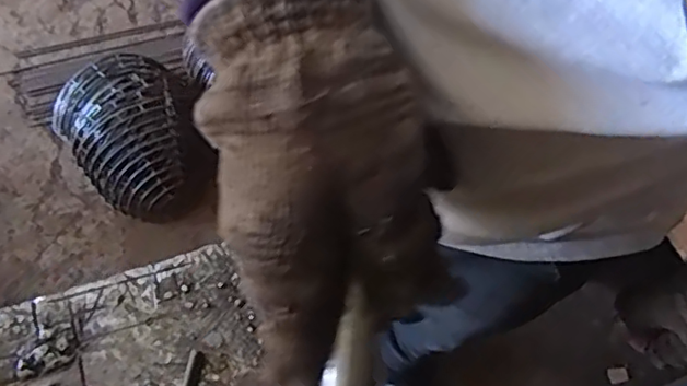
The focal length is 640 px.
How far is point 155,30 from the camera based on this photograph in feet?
5.27

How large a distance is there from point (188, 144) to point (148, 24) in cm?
47.0

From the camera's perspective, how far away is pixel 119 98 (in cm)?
130.5

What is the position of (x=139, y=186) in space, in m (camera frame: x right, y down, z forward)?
(-0.409, -0.010, 1.285)

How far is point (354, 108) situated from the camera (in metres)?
0.21

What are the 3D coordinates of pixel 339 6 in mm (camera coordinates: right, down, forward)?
(-1, -63, 222)

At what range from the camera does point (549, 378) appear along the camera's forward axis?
1148 millimetres

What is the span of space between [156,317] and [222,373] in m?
0.04

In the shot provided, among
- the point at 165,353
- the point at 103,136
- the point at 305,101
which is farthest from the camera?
the point at 103,136

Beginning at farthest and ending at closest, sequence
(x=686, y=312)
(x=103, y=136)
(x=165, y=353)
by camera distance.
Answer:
(x=103, y=136), (x=686, y=312), (x=165, y=353)

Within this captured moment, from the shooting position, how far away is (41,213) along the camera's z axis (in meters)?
1.35

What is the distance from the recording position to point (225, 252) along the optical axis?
31.4 cm

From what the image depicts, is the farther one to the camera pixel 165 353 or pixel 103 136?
pixel 103 136

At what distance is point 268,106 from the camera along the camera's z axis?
8.51 inches

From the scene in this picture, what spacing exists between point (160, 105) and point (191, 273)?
1069mm

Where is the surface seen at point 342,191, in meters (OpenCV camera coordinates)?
(0.000, 0.000, 0.215)

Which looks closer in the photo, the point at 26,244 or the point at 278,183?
the point at 278,183

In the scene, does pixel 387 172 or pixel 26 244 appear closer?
pixel 387 172

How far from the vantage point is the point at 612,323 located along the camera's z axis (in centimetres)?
119.4

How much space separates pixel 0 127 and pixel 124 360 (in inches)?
53.89

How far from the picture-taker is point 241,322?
298 mm

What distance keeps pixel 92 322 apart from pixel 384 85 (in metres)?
0.18

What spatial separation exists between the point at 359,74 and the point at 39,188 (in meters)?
1.33
